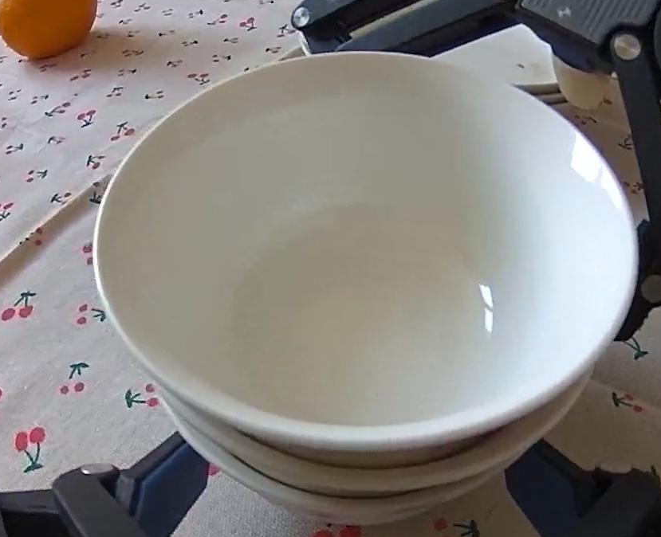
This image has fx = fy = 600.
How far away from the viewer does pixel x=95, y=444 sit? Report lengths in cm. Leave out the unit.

17.8

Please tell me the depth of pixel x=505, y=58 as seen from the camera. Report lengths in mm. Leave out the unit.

332

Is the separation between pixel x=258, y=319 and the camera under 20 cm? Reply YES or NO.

YES

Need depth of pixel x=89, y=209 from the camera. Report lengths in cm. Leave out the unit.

26.2

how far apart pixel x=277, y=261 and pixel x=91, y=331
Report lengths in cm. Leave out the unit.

9.9

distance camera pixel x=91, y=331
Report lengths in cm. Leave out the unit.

21.2

